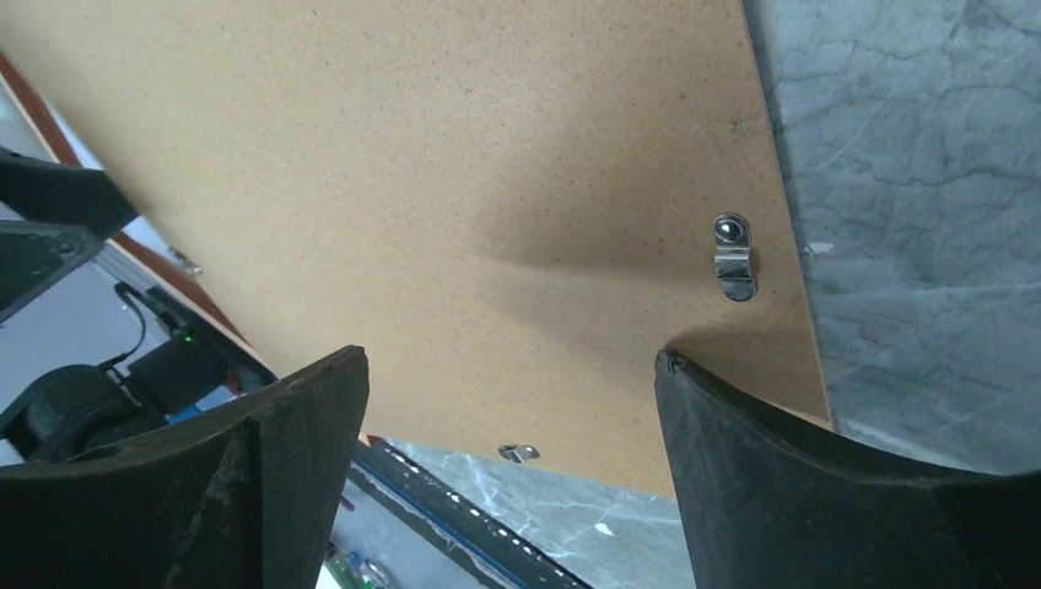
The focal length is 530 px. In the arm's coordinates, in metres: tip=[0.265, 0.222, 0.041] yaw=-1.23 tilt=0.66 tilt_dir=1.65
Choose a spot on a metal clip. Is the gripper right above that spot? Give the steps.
Metal clip: pixel (734, 255)
Spot straight below the gripper: (564, 306)
Offset right in the image: about 0.043 m
Offset up in the image: about 0.039 m
Image right, in the arm's axes = (cos(yaw), sin(yaw)) = (cos(-1.23), sin(-1.23)) = (0.334, -0.942)
Image up, in the arm's axes = (-sin(yaw), cos(yaw)) = (0.942, 0.334)
Move = offset right * image right + offset up * image up = 0.043 * (0.334, -0.942) + 0.039 * (0.942, 0.334) = (0.051, -0.027) m
New position = tip + move = (0.265, 0.222) + (0.051, -0.027) = (0.316, 0.195) m
Length of the move = sqrt(0.051^2 + (-0.027)^2) = 0.058 m
Lined up (within 0.02 m)? 0.058 >= 0.02, so no
